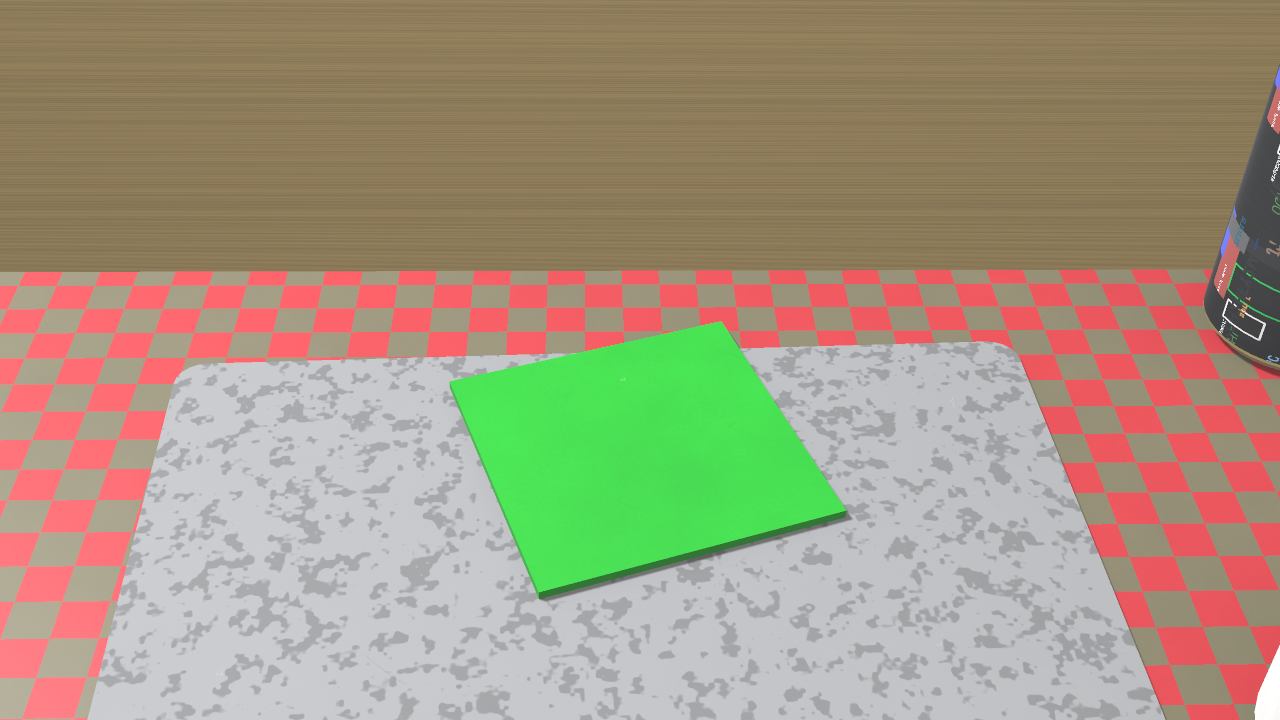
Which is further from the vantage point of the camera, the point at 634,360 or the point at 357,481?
the point at 634,360

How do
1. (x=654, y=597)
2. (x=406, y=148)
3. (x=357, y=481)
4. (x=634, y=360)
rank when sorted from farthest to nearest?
(x=406, y=148) > (x=634, y=360) > (x=357, y=481) > (x=654, y=597)

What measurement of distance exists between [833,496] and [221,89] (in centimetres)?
56.3

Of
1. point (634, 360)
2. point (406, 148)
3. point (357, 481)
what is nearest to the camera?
point (357, 481)

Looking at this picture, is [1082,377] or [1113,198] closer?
[1082,377]

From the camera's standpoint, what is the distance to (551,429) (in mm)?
441

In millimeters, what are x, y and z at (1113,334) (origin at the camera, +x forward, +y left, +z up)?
(486, -152, 8)

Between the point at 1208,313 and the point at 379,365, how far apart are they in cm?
26.3

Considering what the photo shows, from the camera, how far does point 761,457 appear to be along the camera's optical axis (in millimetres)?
434

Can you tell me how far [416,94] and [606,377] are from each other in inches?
17.91

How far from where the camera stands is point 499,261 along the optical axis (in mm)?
947

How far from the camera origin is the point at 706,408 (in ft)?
1.475

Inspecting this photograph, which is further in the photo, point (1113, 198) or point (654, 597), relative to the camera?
point (1113, 198)

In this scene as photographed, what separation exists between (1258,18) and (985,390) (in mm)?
503

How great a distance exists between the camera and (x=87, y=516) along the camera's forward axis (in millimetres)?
416

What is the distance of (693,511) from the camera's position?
417mm

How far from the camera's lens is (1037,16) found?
0.850 metres

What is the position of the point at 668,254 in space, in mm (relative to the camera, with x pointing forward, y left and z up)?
(948, -18, 66)

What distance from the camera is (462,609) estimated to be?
1.287 ft

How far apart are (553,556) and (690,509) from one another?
1.62 inches

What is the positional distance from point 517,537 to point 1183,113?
0.629m

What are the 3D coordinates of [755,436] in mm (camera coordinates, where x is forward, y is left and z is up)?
(441, -34, -22)

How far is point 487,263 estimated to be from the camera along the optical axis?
948 mm
